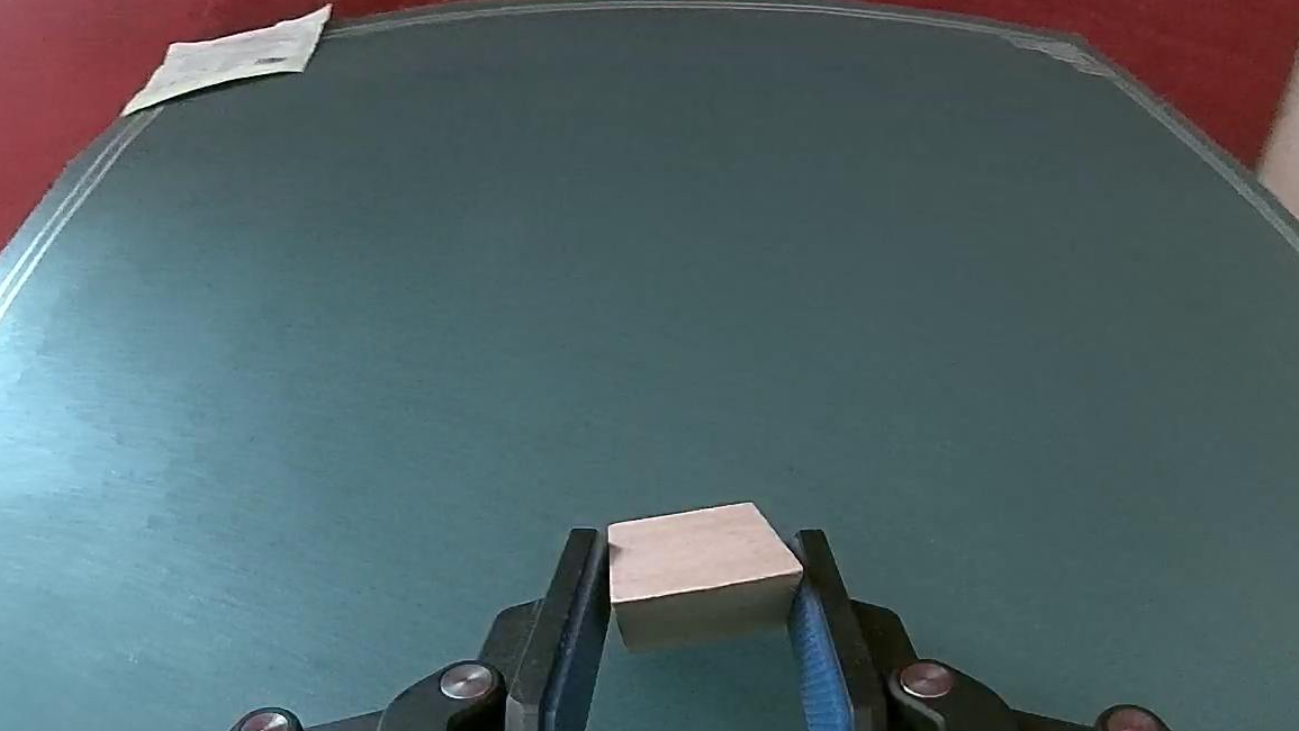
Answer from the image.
the pale plain wooden block at (703, 576) measured width: 3 centimeters
depth reading for the pale plain wooden block at (703, 576): 10 centimeters
